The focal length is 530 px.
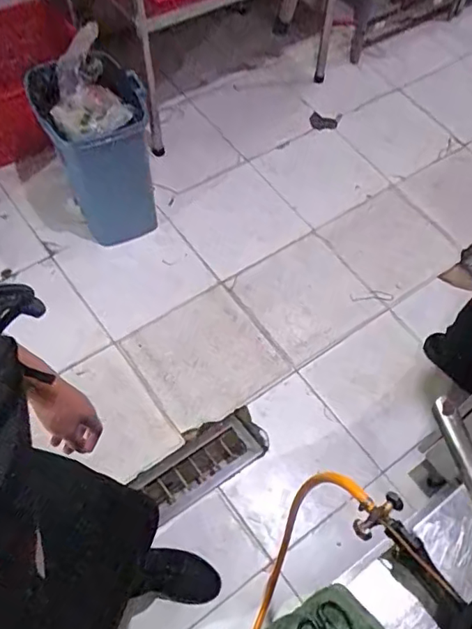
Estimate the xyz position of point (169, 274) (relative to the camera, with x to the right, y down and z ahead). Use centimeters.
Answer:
(-22.5, -13.1, 188.4)

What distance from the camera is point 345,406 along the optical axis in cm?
160.5

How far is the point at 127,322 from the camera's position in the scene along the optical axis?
178.1cm

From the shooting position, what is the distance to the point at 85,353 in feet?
5.699

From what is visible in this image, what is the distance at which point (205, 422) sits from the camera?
5.245 feet

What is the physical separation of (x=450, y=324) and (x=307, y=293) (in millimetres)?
482

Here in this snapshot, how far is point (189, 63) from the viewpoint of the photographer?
2534 mm

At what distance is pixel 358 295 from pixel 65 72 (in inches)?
43.93

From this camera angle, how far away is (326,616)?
27.69 inches

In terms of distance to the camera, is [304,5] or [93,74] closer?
[93,74]

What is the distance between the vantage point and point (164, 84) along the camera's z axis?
2464 mm

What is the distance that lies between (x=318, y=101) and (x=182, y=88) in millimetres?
597

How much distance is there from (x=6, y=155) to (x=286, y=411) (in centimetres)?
135.9

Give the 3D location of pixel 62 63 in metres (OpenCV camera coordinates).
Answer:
(-0.482, -0.699, 1.641)

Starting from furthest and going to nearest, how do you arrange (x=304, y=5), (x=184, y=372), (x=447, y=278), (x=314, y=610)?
(x=304, y=5), (x=447, y=278), (x=184, y=372), (x=314, y=610)

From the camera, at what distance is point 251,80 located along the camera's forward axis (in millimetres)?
2498

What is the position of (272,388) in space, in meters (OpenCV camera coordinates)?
(0.114, 0.233, 1.643)

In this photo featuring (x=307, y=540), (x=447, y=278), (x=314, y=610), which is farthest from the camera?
(x=447, y=278)

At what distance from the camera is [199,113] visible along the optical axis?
7.799 ft

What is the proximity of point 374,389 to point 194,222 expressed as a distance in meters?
0.894

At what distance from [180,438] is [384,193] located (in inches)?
47.13

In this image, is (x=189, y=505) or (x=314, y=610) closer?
(x=314, y=610)

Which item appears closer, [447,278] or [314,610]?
[314,610]
